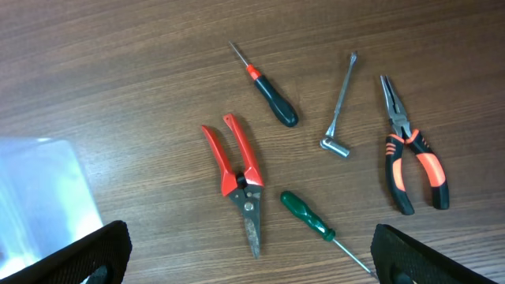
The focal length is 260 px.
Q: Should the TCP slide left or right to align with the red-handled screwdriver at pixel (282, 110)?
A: right
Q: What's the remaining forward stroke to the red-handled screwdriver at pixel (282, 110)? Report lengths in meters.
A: 0.226 meters
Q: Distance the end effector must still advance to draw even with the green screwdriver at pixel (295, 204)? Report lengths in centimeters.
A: 16.1 centimeters
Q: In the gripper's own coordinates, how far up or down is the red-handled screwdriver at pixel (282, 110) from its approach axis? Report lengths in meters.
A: down by 0.023 meters
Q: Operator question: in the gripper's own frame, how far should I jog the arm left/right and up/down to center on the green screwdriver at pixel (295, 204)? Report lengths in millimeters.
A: right by 50 millimeters and down by 113 millimeters
